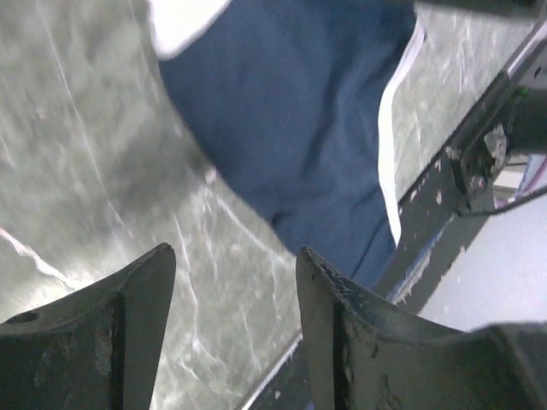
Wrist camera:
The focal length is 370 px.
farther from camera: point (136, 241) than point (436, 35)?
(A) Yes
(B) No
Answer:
B
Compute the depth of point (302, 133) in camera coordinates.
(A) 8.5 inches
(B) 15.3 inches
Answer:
A
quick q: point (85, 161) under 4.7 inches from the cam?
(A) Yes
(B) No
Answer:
B
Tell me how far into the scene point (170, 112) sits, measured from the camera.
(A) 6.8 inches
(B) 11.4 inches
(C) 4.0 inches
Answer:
A
